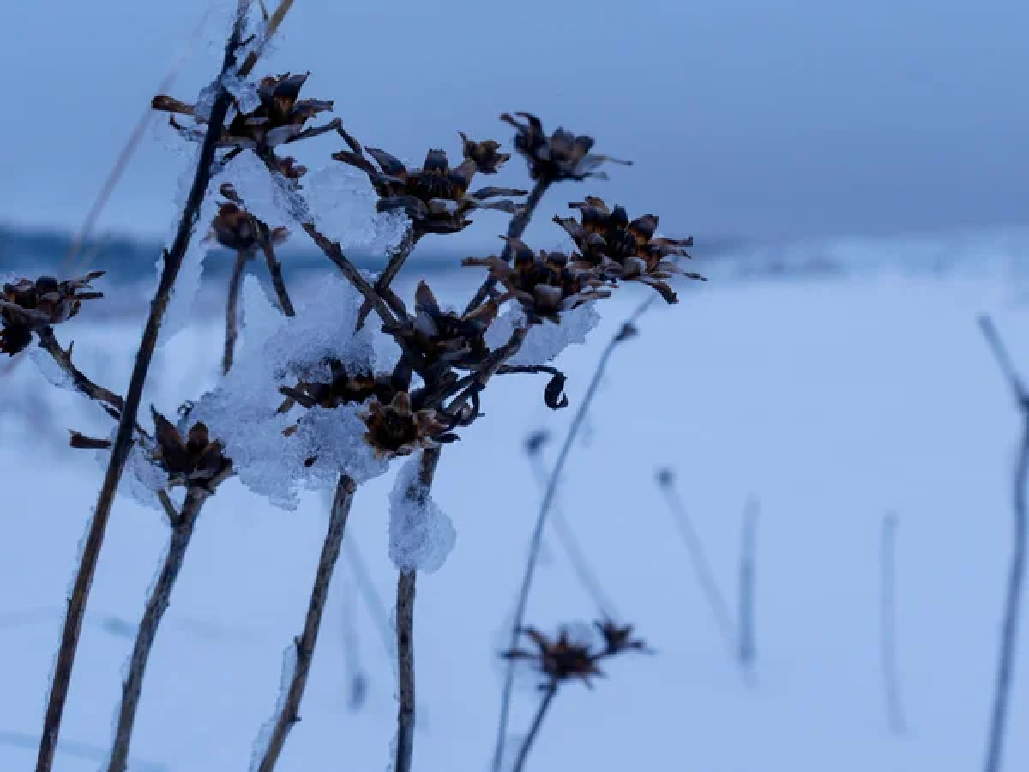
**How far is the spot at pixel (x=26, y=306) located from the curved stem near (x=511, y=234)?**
Best guess: 4.1 inches.

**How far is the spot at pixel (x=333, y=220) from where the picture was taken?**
Estimated at 11.5 inches.

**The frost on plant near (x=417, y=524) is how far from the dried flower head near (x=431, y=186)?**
approx 2.9 inches

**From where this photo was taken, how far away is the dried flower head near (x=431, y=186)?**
The depth is 11.0 inches.

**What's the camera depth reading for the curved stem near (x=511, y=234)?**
11.9 inches.

